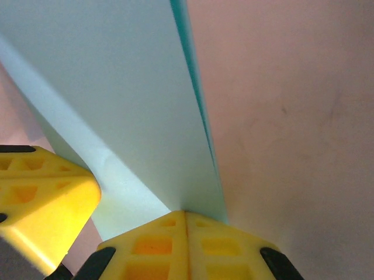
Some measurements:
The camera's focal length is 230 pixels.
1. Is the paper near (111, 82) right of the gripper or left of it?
Left
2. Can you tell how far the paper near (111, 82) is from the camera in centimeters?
About 7.8 centimeters
